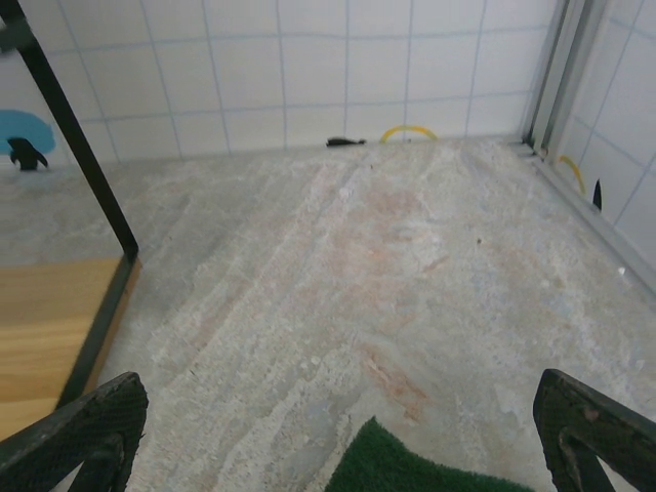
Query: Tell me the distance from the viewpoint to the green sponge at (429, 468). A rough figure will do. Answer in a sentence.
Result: From where the picture was taken, the green sponge at (429, 468) is about 173 mm away.
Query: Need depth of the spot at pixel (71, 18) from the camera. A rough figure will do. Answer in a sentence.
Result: The spot at pixel (71, 18) sits 402 mm from the camera.
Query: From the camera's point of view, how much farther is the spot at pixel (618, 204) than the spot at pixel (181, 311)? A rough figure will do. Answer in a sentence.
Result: The front-to-back separation from the spot at pixel (181, 311) back to the spot at pixel (618, 204) is 103 mm.
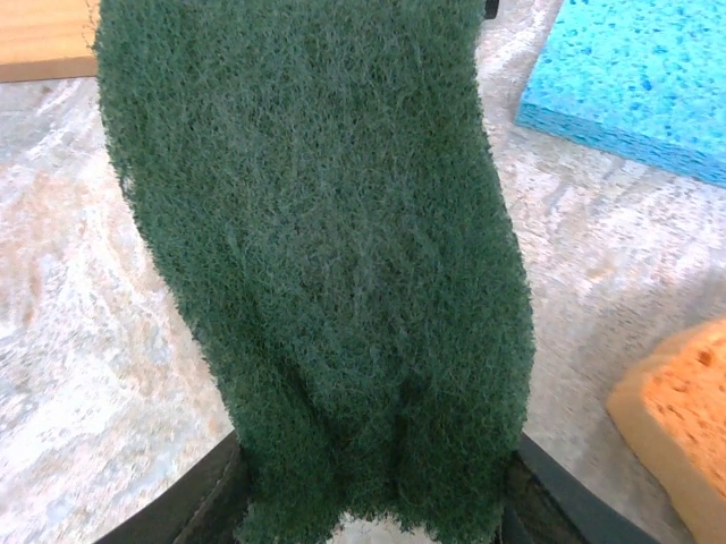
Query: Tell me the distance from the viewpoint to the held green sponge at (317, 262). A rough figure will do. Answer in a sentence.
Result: From where the picture was taken, the held green sponge at (317, 262) is about 74 mm away.
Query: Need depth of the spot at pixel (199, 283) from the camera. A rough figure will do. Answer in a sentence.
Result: The spot at pixel (199, 283) sits 75 mm from the camera.
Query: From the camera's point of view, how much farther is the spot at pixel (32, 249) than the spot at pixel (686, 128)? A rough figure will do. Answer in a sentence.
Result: The front-to-back separation from the spot at pixel (686, 128) back to the spot at pixel (32, 249) is 29 mm.
